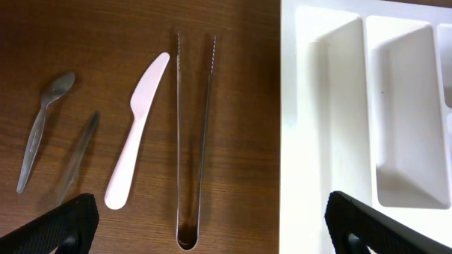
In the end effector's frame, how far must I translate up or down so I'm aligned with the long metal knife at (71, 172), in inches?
down 3.2 in

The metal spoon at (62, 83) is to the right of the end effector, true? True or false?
false

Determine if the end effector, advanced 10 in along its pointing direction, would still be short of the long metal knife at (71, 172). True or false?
false

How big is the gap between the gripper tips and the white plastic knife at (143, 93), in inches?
7.6 in

